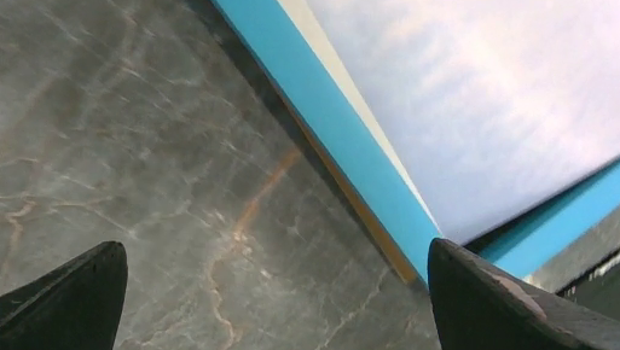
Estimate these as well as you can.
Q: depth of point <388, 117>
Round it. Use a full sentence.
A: Relative to the camera, point <388, 117> sits at a depth of 25 centimeters.
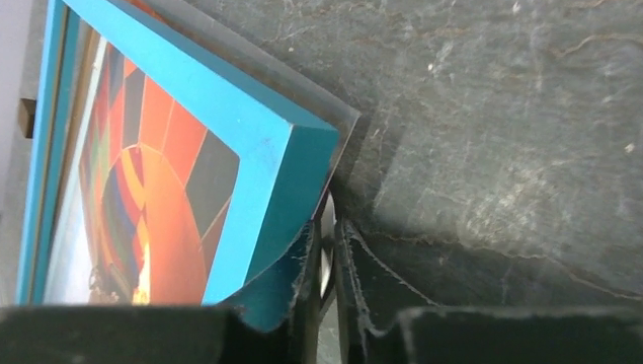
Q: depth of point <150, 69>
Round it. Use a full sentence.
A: Relative to the camera, point <150, 69> sits at a depth of 21 centimeters.
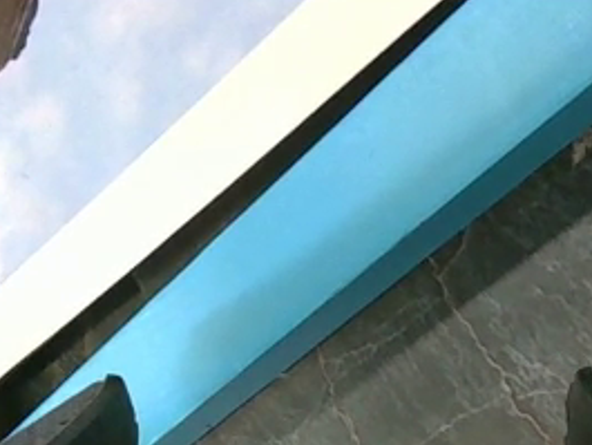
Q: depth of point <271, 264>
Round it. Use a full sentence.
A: Relative to the camera, point <271, 264> sits at a depth of 15 centimeters.
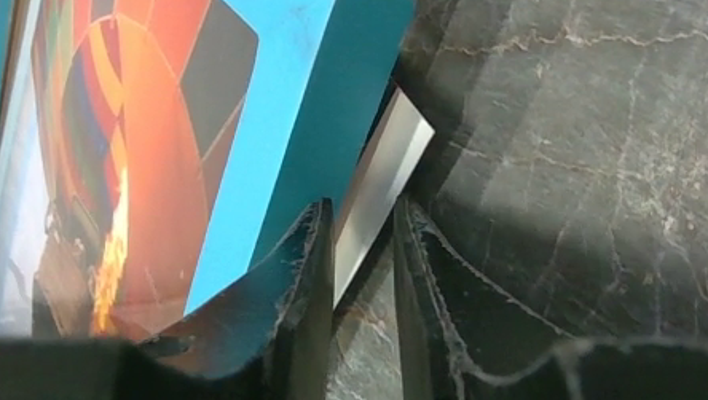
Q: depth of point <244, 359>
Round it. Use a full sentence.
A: Relative to the camera, point <244, 359> sits at a depth of 7 centimeters.
